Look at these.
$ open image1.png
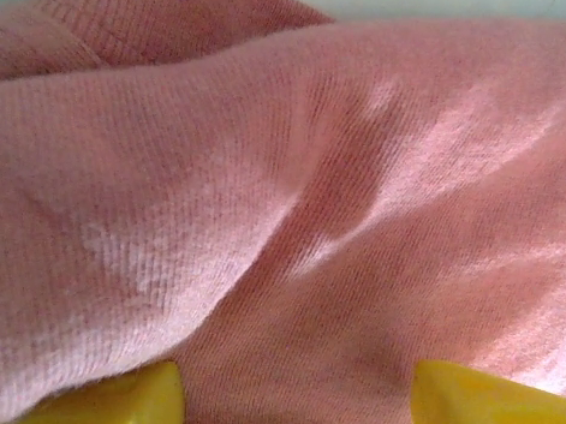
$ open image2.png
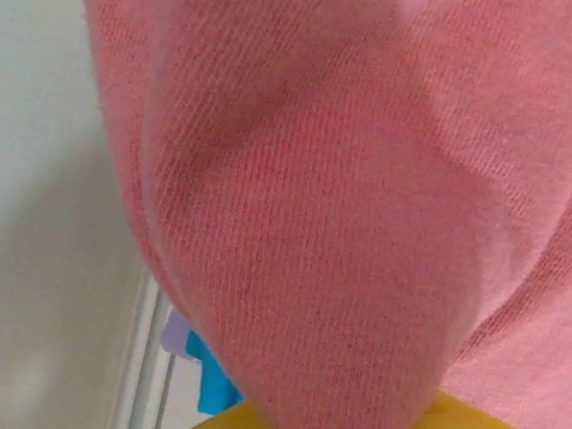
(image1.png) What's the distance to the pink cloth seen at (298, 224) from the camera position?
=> 8.7 centimeters
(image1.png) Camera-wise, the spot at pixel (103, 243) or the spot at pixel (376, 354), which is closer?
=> the spot at pixel (103, 243)
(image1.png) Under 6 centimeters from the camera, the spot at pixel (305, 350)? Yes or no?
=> no
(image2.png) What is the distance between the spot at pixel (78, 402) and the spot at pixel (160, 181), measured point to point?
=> 35.2 centimeters
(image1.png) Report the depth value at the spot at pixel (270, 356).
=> 9.4 centimeters
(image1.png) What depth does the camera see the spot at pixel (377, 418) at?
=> 10.2 centimeters
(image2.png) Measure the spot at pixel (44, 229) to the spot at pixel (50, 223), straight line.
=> 0.4 centimeters
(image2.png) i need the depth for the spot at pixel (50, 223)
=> 33.2 centimeters
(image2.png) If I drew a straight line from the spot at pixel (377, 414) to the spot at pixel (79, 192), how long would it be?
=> 31.6 centimeters
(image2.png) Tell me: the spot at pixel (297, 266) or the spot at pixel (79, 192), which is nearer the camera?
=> the spot at pixel (297, 266)
